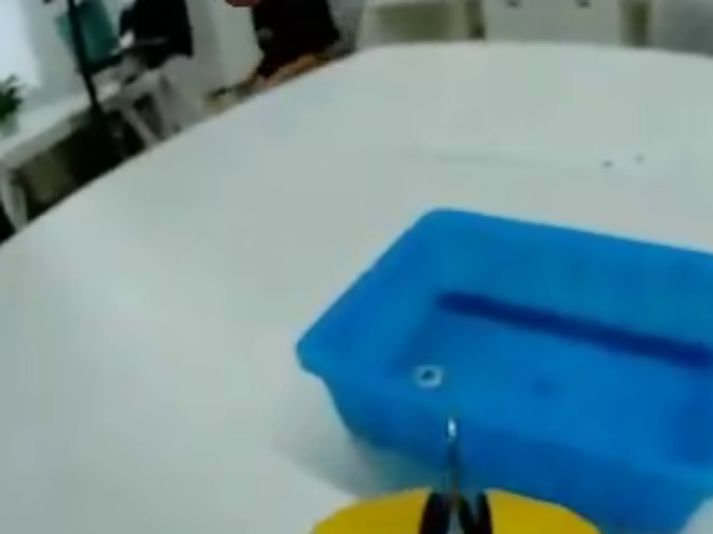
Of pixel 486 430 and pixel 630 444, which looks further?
pixel 630 444

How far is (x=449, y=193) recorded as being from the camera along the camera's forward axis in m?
0.403

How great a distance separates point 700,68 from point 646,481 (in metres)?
0.781

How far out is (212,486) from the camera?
21.6 centimetres

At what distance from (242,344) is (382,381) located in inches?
5.75

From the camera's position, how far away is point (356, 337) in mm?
226

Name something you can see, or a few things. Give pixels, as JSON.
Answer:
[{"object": "small ring-shaped washer", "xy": [428, 377]}, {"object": "tweezers", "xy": [447, 460]}]

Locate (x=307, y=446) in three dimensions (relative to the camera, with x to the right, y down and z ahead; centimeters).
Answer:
(-2.6, 8.6, 22.5)

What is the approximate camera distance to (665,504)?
130 millimetres

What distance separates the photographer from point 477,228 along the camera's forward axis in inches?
9.96

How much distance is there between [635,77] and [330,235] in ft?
1.775

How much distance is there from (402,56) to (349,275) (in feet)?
2.478

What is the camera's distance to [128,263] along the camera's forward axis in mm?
433

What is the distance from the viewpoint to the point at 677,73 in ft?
1.966

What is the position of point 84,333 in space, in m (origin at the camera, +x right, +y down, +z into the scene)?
(-0.222, 0.054, 0.352)

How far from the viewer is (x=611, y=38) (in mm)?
2021

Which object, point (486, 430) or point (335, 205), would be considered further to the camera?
point (335, 205)

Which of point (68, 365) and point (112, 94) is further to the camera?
point (112, 94)
